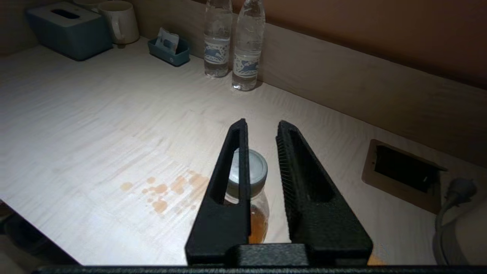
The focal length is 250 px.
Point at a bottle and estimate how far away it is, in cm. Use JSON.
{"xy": [218, 16], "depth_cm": 54.5}
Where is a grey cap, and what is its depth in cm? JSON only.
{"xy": [257, 164], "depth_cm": 15.8}
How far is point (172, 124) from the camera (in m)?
0.510
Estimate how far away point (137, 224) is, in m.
0.356
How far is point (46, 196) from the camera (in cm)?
37.5
